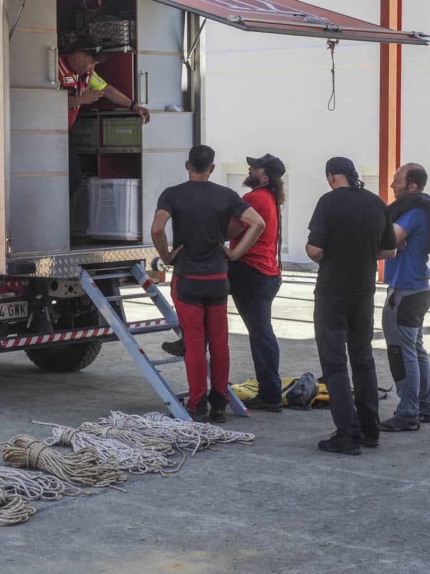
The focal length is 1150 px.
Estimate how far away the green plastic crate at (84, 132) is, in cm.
957.8
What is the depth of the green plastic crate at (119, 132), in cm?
923.4
